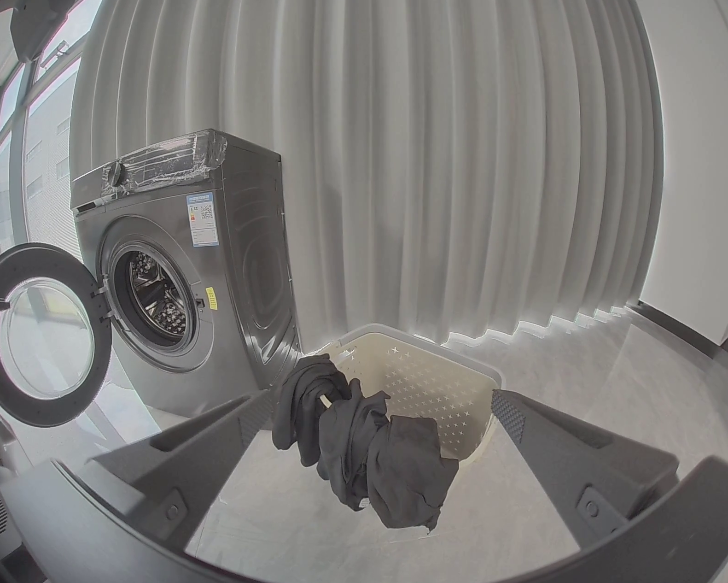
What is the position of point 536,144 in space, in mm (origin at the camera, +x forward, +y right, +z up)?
(725, 705, 599)

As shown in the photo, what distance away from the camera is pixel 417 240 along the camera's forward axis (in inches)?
35.83

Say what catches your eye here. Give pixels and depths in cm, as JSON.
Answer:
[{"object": "clothes", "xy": [364, 453], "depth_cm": 35.0}]

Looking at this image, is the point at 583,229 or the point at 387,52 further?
the point at 583,229

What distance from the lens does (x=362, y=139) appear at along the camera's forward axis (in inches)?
30.67

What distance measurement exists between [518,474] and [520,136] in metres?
1.193

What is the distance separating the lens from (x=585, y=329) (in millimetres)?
1060

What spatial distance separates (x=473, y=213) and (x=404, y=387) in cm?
72.1

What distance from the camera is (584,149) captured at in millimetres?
737

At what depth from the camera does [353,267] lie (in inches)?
36.76

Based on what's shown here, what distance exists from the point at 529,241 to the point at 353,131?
86.2 centimetres

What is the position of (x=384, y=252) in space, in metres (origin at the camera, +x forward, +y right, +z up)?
(0.958, 0.082, 0.157)

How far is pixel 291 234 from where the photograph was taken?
0.846 meters

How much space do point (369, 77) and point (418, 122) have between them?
0.253m

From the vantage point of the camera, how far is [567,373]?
806 mm

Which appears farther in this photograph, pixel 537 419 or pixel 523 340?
pixel 523 340

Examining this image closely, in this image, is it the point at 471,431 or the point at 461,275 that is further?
the point at 461,275

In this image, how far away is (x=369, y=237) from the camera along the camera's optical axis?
95.2 cm
